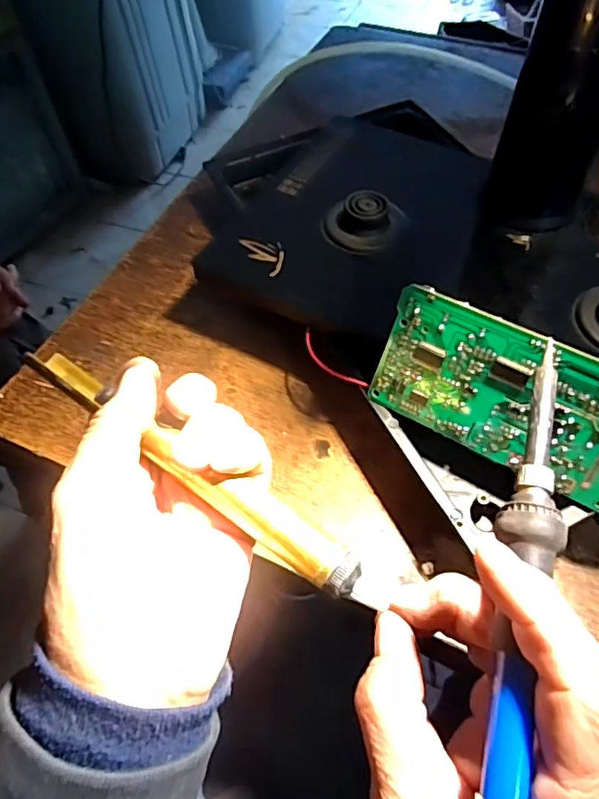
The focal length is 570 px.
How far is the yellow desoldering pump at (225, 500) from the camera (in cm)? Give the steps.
Opposite edges: (50, 357), (383, 608)
True span ≈ 17.6 cm
Apparent span = √((383 − 50)² + (608 − 357)²) = 417 px
Distance from the camera = focal length × true span / apparent span = 570 × 17.6 / 417 = 24.1 cm
